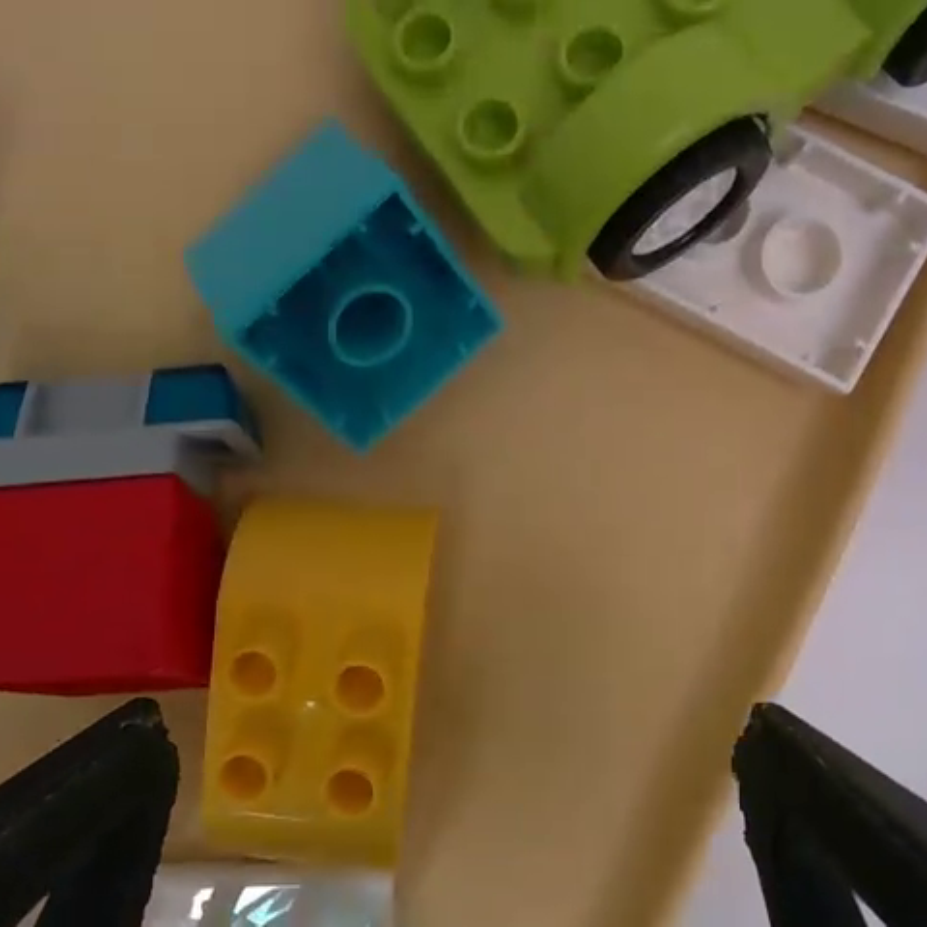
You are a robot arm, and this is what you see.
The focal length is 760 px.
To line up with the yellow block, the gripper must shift left.
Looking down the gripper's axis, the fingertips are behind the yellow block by 16 millimetres.
